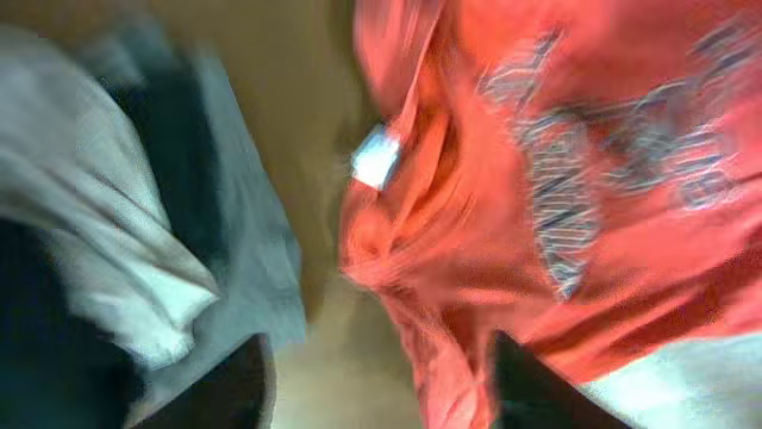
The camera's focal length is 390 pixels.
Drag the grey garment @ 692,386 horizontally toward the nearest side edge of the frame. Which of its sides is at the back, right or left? left
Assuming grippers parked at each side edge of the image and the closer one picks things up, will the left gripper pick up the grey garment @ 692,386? no
